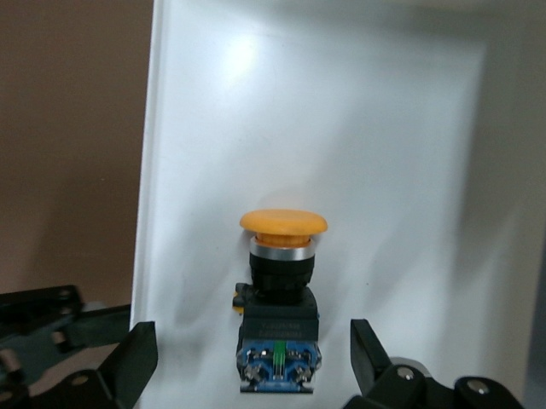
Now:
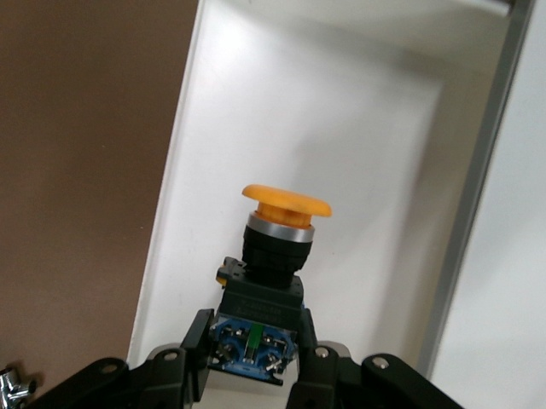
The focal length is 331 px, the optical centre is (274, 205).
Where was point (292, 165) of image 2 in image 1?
[300, 176]
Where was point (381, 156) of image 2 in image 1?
[416, 150]
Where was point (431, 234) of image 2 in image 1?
[495, 244]
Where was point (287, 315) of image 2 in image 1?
moved
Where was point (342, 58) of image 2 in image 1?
[349, 31]
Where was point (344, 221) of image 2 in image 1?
[376, 240]
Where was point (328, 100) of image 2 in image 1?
[338, 88]
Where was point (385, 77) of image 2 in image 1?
[408, 48]
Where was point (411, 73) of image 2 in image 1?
[443, 38]
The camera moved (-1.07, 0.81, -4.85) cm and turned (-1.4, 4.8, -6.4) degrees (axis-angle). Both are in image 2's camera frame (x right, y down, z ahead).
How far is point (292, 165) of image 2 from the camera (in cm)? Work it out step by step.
Same point in image 1: (300, 176)
Lens distortion: small
Without the rotation = (300, 176) rotated by (1.4, -4.8, 6.4) degrees = (276, 169)
Shift in x = 276 − 292 = -16 px
Pixels from centre = 276 − 274 = 2 px
Depth = (focal length × move right − pixels from centre × move ahead) / shift = (331 × (-1.07) − 2 × (-4.85)) / (-16) = (-354.17 − (-9.7)) / (-16) = -344.47 / (-16) = 21.5 cm
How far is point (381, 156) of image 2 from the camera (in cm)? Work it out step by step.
Same point in image 1: (416, 150)
Lens distortion: small
Without the rotation = (416, 150) rotated by (1.4, -4.8, 6.4) degrees = (390, 158)
Shift in x = 390 − 381 = 9 px, too small to triangulate
Depth ≈ 22.8 cm
